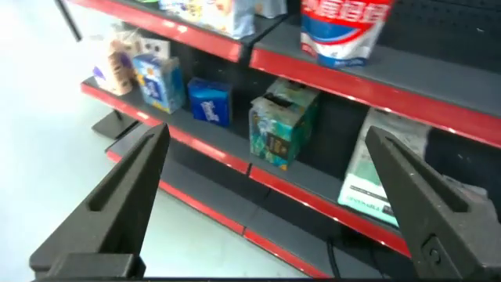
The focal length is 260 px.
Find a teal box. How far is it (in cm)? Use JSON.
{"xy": [159, 74], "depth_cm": 81.2}
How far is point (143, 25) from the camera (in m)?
0.628
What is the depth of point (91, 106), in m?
1.530
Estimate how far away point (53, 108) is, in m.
1.483
